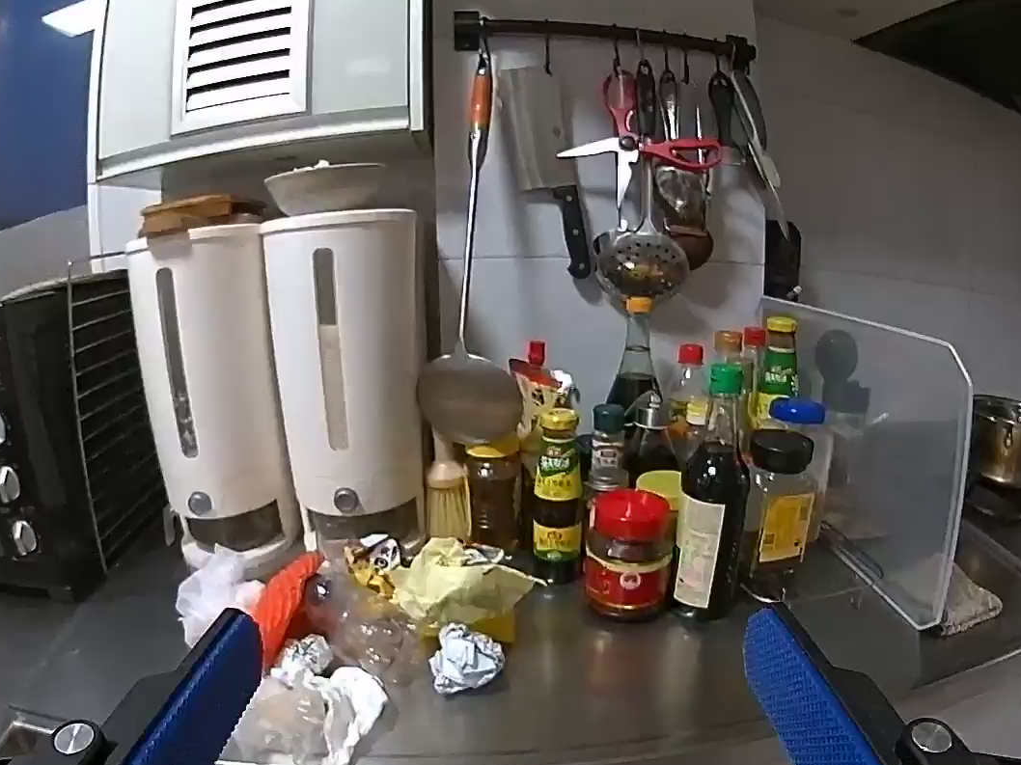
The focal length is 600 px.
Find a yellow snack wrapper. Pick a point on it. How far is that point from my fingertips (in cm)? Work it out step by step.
Where the fingertips would meet: pixel (502, 612), depth: about 12.9 cm
Yellow snack wrapper: pixel (439, 587), depth: about 46.0 cm
Forward = object depth - fingertip depth = 46.0 - 12.9 = 33.1 cm
Right of the fingertips: about -4.7 cm
Down from the fingertips: about 7.3 cm
Total distance = sqrt(forward^2 + right^2 + down^2) = sqrt(33.1^2 + (-4.7)^2 + 7.3^2) = 34.2 cm
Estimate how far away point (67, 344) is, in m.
0.521
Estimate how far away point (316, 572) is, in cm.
54.4
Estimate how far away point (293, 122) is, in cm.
57.7
